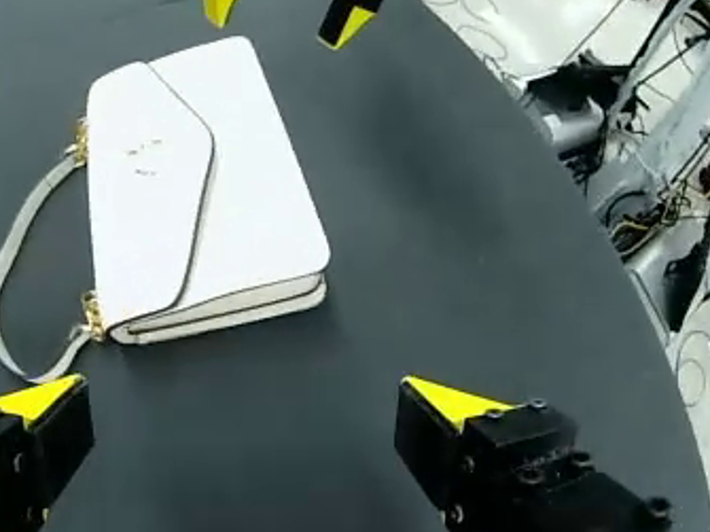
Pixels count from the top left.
Prompt: Let me know the depth of the point at [155, 329].
(a) 25.4cm
(b) 104.1cm
(c) 12.6cm
(d) 51.4cm
Response: a

Prompt: What is the depth value of the whole bag located at [198, 196]?
(a) 24.9cm
(b) 40.7cm
(c) 66.5cm
(d) 15.2cm
Response: a

Prompt: Depth estimate for the point at [371, 325], please.
(a) 64.1cm
(b) 13.8cm
(c) 29.8cm
Response: c

Prompt: Say how far the point at [433, 217] is from the whole bag located at [198, 196].
(a) 11.6cm
(b) 17.7cm
(c) 40.7cm
(d) 26.8cm
Response: b

